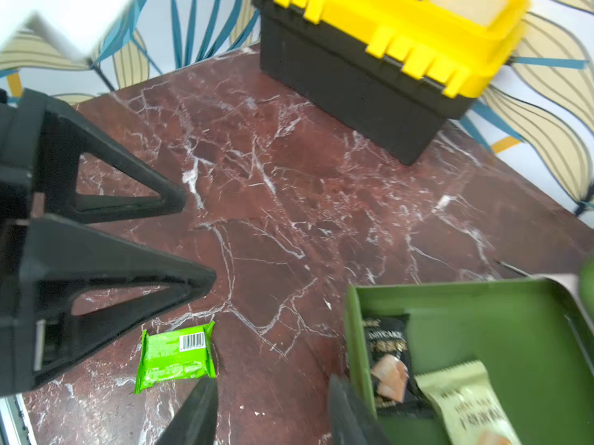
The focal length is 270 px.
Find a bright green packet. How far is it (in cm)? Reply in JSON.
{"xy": [177, 351], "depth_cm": 27.3}
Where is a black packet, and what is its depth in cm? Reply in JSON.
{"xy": [385, 329], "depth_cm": 24.2}
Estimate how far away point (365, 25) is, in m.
0.340
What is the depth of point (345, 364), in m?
0.295
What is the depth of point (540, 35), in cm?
37.5
